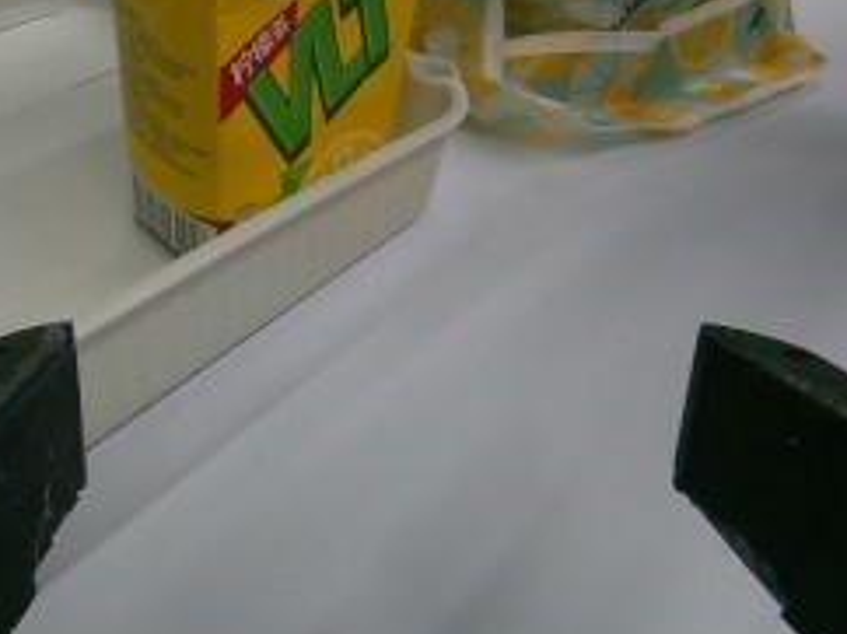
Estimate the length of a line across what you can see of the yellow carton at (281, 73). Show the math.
Real size ≈ 7.5 cm
Edges: (120, 73), (400, 73)
Apparent size = 400 - 120 = 280 px
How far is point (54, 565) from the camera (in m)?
0.15
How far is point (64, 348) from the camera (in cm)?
9.4
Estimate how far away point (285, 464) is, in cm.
17.6
